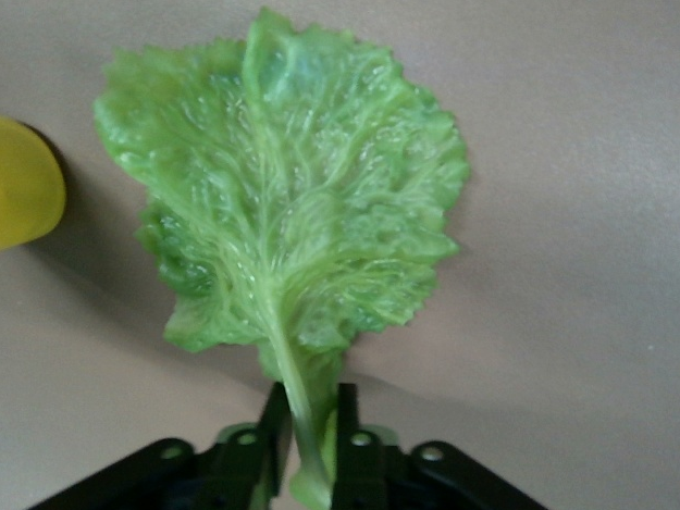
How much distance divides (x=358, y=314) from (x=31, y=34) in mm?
149

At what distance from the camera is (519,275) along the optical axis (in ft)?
0.472

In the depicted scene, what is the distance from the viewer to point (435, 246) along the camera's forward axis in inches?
5.18

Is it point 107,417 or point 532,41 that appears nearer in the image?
point 532,41

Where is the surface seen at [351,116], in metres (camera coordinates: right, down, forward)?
(0.004, -0.042, 0.127)

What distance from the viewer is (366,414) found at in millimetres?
172

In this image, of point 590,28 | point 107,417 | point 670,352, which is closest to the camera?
point 590,28

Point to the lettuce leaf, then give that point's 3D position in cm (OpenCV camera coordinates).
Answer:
(286, 201), at (-1.6, -1.6, 12.9)

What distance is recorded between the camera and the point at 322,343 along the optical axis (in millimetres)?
136

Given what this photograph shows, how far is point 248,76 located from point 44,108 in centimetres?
8.7

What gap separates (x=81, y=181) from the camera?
0.160 metres

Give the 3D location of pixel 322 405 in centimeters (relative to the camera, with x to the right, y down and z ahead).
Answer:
(-0.6, 5.1, 14.2)

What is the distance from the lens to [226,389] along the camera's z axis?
0.589 ft

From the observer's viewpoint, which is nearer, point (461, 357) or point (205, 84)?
point (205, 84)

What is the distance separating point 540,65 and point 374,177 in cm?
5.9

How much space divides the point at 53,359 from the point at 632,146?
0.242 meters

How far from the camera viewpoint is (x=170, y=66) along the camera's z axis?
126 millimetres

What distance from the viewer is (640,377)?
14.8 cm
